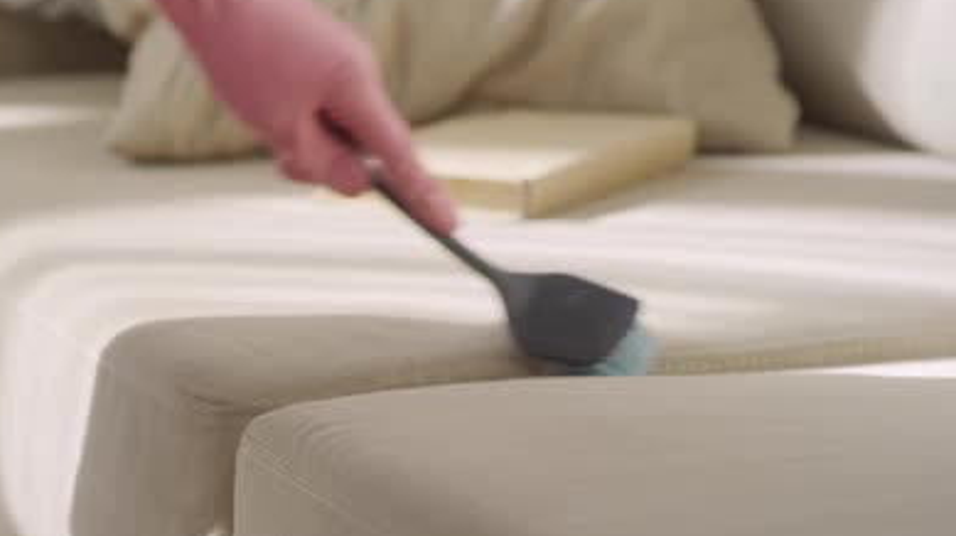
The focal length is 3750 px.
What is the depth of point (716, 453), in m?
1.876
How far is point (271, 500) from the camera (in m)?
1.987
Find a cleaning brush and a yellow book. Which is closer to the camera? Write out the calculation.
Cleaning brush: at (549, 308), depth ≈ 215.7 cm
Yellow book: at (551, 156), depth ≈ 256.9 cm
Comparison: 215.7 < 256.9
Closer: cleaning brush
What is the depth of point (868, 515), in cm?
179.7
